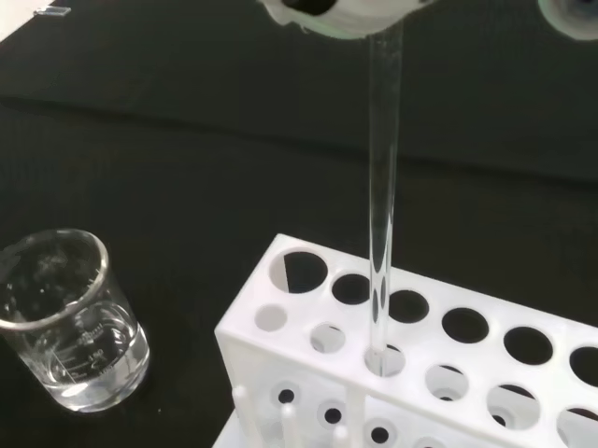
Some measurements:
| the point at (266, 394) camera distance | 13.3 inches |
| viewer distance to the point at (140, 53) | 25.7 inches |
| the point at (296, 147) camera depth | 20.3 inches |
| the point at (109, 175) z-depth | 19.9 inches |
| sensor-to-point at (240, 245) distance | 17.2 inches |
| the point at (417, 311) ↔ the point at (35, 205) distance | 13.0 inches |
